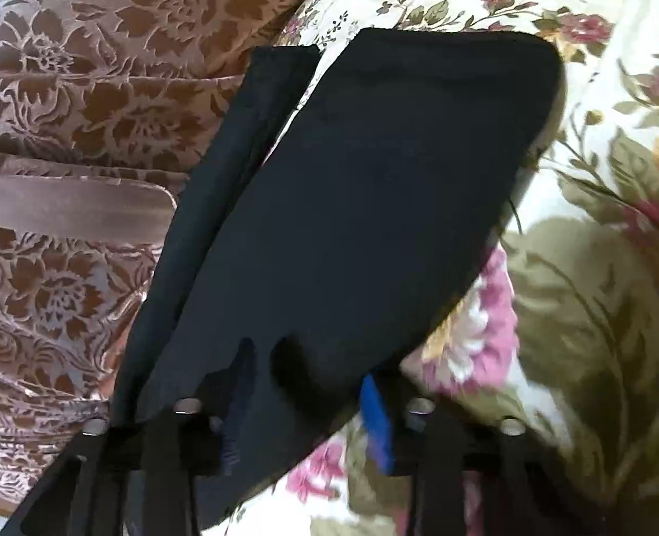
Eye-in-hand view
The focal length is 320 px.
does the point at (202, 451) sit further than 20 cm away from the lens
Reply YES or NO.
NO
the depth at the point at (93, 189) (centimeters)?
It's about 30.9 cm away.
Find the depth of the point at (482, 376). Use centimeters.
I'd say 7.6 cm.
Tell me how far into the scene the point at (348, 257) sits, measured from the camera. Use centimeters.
Maybe 12.4 cm.
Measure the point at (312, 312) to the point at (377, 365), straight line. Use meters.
Somewhere around 0.039 m.
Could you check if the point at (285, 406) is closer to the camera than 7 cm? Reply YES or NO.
NO
